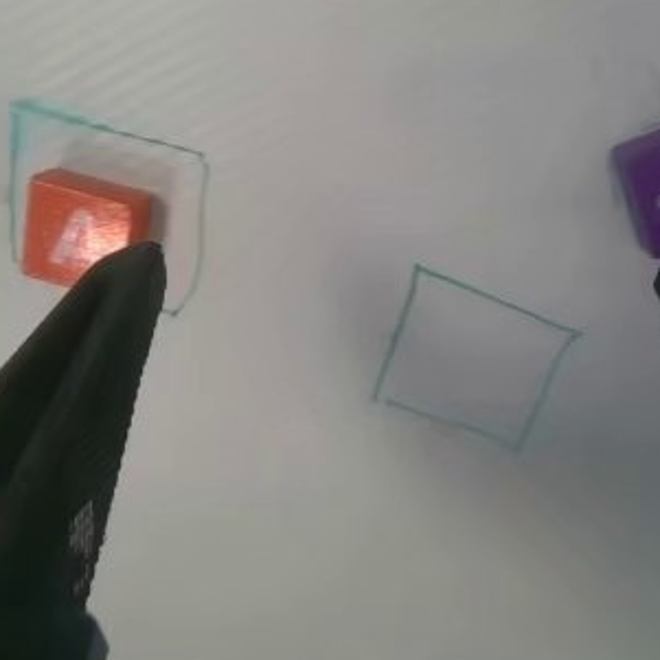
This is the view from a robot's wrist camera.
Operator: Which way, left or right, is the wrong direction to pan the camera to centre the green outlined square near (527,378)?
Robot: Left.
Operator: Counting pixel columns from the left edge, does the green outlined square near (527,378) come after the middle column?
Robot: Yes.
